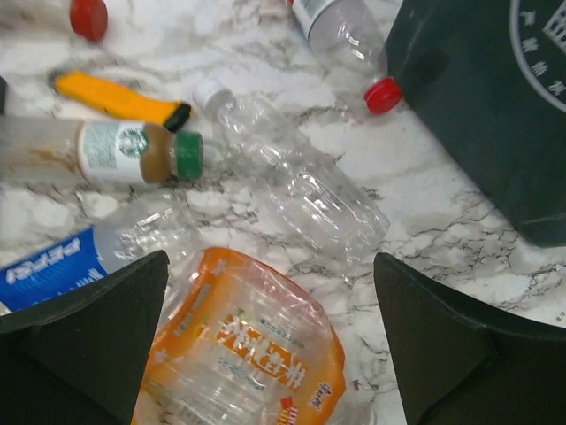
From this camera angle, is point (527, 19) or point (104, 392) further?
point (527, 19)

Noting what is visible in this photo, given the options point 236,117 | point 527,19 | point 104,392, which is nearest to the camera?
point 104,392

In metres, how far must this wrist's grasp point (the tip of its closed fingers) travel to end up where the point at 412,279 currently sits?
0.061

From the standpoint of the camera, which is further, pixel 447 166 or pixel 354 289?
pixel 447 166

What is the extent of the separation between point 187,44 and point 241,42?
57 mm

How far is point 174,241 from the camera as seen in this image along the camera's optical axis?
10.86 inches

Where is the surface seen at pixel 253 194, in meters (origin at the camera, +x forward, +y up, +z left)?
(0.325, 0.021, 0.030)

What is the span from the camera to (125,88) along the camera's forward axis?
0.319m

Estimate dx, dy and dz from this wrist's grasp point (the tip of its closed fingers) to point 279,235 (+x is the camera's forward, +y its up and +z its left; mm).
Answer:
(168, 1, 0)

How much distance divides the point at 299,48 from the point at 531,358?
0.381 meters

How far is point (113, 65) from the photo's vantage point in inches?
13.57

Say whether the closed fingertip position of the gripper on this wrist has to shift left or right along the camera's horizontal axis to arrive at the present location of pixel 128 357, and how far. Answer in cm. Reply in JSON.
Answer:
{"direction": "left", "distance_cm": 4.5}

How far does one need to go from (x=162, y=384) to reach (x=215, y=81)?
0.917ft

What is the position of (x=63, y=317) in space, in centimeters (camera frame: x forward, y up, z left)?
(8.0, -2.3, 5.2)

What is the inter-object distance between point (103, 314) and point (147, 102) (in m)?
0.266

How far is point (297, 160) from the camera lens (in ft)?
1.111

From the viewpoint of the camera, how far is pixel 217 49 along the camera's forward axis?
363 mm

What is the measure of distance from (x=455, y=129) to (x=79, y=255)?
1.101 feet

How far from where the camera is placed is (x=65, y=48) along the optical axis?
1.129ft

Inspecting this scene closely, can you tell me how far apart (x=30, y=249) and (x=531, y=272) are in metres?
0.459

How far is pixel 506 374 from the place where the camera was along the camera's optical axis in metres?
0.061

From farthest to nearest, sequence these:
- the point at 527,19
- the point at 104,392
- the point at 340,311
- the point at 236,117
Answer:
the point at 236,117, the point at 340,311, the point at 527,19, the point at 104,392

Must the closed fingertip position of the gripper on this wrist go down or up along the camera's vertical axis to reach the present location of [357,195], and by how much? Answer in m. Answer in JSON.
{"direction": "up", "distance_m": 0.040}

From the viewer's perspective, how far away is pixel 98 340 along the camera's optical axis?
94mm

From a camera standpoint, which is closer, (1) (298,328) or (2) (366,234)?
(1) (298,328)

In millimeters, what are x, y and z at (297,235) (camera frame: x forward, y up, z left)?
(320, -18, -11)

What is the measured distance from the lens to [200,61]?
35.7 cm
